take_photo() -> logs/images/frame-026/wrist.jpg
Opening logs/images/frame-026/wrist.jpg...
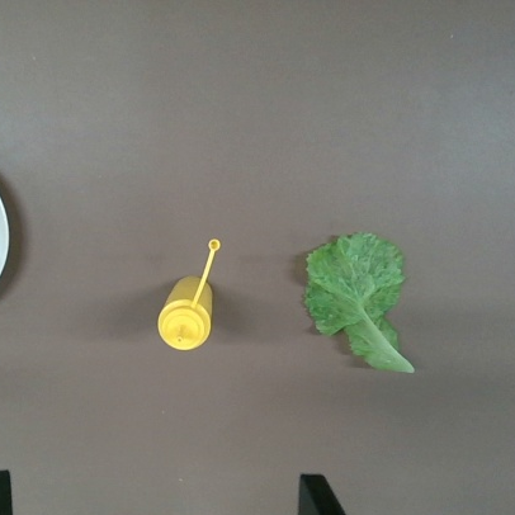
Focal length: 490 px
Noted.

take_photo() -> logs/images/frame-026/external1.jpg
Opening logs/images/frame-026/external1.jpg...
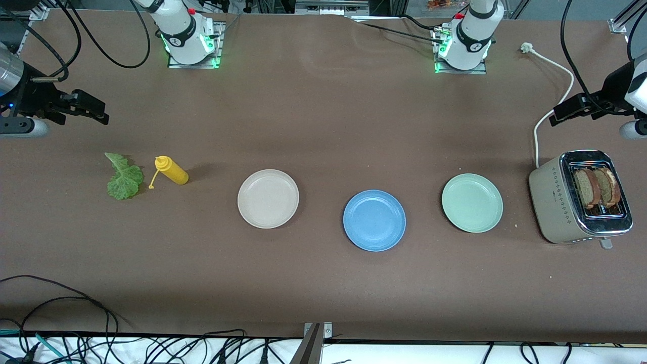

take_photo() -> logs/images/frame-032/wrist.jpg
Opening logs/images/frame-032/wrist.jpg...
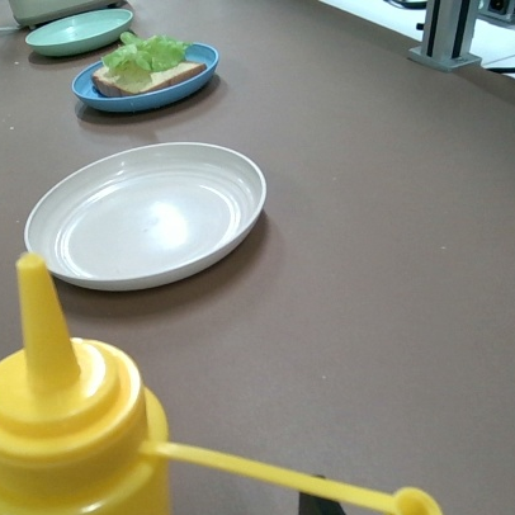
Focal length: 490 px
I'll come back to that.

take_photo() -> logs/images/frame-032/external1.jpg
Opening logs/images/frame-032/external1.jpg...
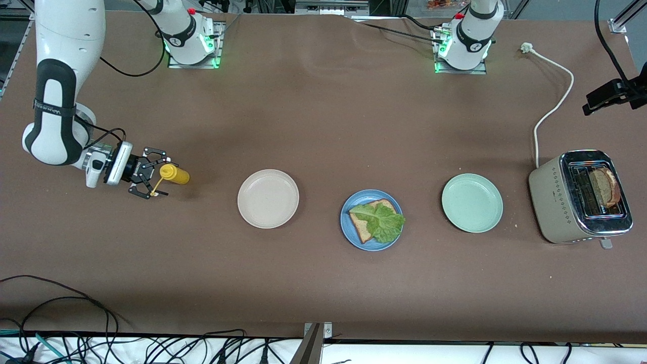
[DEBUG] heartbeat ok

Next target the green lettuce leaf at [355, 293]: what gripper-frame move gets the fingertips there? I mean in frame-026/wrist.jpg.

Go 7.7 inches to the right, 1.2 inches up and 15.2 inches forward.

